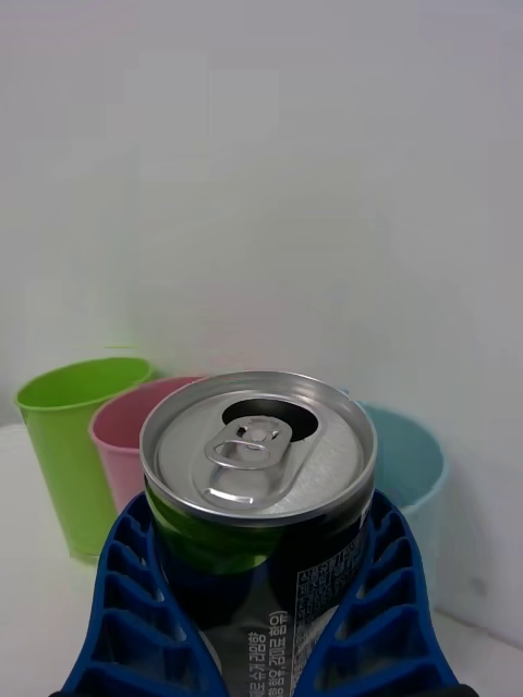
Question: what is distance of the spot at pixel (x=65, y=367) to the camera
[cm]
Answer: Approx. 58.9 cm.

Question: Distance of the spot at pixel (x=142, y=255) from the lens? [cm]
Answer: Approx. 52.9 cm.

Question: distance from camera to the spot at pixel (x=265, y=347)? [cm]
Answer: Approx. 45.6 cm.

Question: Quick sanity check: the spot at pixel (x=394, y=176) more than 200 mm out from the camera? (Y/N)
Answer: Y.

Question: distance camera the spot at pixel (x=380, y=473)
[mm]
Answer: Approx. 386 mm.

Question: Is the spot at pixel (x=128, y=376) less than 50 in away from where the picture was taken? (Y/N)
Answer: Y.

